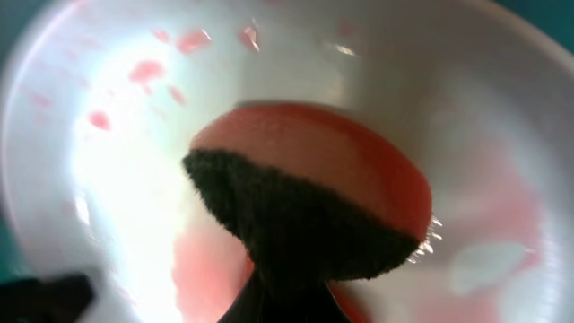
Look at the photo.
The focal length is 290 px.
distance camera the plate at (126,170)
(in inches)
4.2 inches

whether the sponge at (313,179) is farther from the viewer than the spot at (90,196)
No

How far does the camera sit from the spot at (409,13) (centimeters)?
6.5 centimeters

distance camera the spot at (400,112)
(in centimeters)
7.8 centimeters

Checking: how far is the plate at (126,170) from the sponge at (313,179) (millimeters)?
70 millimeters

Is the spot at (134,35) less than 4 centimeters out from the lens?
No

